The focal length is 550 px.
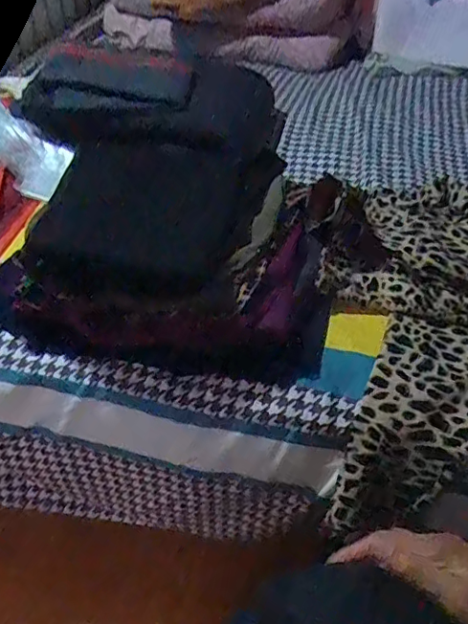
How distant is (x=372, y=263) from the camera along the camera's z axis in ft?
2.568

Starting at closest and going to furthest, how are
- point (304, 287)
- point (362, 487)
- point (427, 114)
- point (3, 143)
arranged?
point (362, 487), point (304, 287), point (3, 143), point (427, 114)

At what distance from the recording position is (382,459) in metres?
0.647

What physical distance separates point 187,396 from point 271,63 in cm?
96.2

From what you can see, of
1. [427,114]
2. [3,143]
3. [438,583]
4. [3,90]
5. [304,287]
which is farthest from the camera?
[427,114]

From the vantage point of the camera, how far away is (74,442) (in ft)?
2.448

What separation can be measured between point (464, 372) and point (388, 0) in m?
1.039

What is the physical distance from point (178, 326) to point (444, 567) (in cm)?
42.0

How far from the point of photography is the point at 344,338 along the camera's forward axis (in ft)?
2.340

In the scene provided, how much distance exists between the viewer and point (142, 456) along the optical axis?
73.6 cm

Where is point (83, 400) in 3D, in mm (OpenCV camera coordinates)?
(-197, 116, 705)

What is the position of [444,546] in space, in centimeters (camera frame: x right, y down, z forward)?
(15.7, 17.5, 40.1)

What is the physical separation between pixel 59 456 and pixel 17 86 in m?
0.741

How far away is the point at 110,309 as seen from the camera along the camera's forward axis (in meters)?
0.696

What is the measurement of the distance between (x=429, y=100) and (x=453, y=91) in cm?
5.5

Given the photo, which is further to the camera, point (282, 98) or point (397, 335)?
point (282, 98)

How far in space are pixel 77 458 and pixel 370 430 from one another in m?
0.414

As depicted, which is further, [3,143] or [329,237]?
[3,143]

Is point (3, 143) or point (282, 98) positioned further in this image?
point (282, 98)

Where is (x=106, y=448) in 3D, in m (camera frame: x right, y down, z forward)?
(-0.176, 0.189, 0.741)

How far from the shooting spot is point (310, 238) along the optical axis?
2.492 ft

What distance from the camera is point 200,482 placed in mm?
752

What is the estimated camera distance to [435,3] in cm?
120.2
